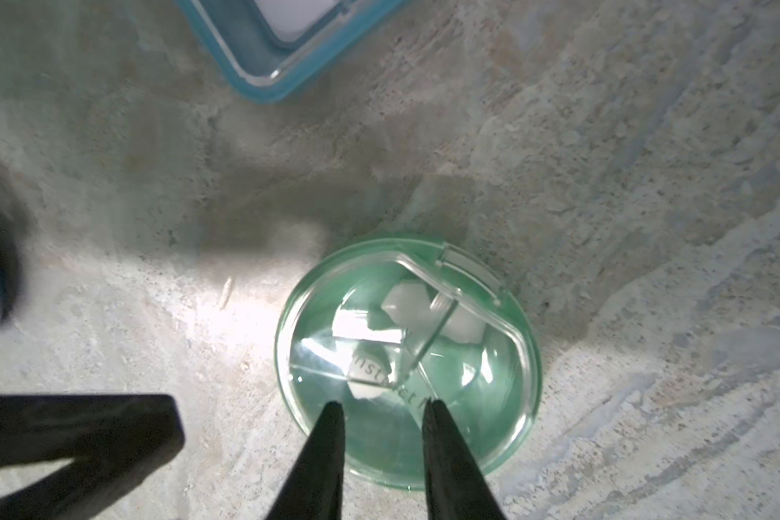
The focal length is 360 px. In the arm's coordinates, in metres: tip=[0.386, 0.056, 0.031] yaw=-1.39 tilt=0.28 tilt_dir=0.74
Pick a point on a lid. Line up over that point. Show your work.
Lid: at (403, 328)
Spot straight below the gripper: (385, 375)
Error right in the image: about 0.006 m
Error up in the image: about 0.015 m
Image right, in the arm's axes = (cos(yaw), sin(yaw)) = (cos(-1.39), sin(-1.39)) = (0.180, -0.984)
Image up, in the arm's axes = (-sin(yaw), cos(yaw)) = (0.984, 0.180)
Move = error right * image right + error up * image up = 0.006 * (0.180, -0.984) + 0.015 * (0.984, 0.180) = (0.016, -0.003) m
Target = tip + move = (0.386, 0.056) + (0.016, -0.003) = (0.402, 0.053) m
Length of the move = sqrt(0.016^2 + (-0.003)^2) = 0.016 m
Lined up before the move (within 0.02 m)? 0.016 < 0.02, so yes
